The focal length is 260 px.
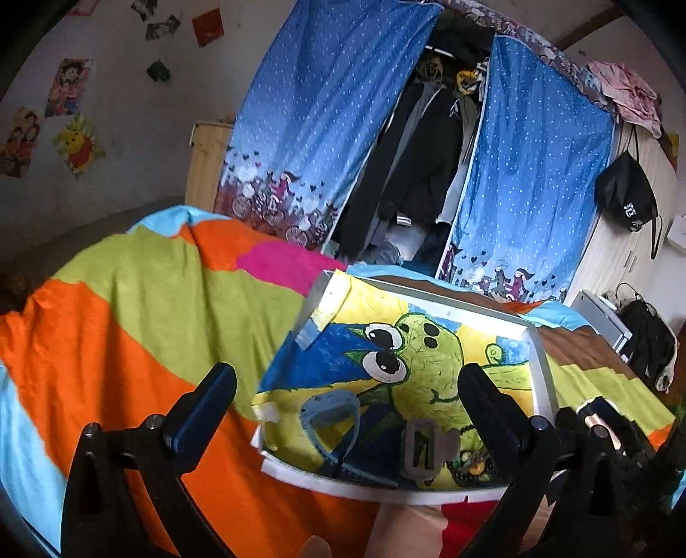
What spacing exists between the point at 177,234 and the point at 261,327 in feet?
0.913

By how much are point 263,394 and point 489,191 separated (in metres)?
0.999

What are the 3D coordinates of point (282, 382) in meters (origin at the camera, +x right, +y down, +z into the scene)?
(-0.060, 0.091, 0.242)

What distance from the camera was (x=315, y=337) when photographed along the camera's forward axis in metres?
0.304

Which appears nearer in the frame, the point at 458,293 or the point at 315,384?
the point at 315,384

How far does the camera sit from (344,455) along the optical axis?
21.2 centimetres

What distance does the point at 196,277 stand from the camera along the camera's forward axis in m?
0.347

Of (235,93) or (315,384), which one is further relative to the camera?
(235,93)

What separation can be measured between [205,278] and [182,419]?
0.345m

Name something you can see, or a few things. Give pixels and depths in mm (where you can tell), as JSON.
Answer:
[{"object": "black bag", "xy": [626, 198]}, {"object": "shallow white-rimmed tray", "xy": [541, 374], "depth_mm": 293}, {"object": "grey clip", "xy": [422, 451], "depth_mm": 202}, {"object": "patchwork bedspread", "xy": [150, 301], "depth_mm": 276}, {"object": "blue hair clip", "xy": [330, 423], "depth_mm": 233}]

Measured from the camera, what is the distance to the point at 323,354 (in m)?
0.297

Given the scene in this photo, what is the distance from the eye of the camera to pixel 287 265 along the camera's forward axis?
449 mm

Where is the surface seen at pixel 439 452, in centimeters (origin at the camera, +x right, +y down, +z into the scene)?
(8.8, 15.1, 19.9)

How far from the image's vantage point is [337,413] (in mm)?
226

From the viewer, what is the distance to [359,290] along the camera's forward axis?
35.4 centimetres

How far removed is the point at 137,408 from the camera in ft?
0.593

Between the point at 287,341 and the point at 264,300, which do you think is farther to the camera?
the point at 264,300

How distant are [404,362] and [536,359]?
0.220 metres
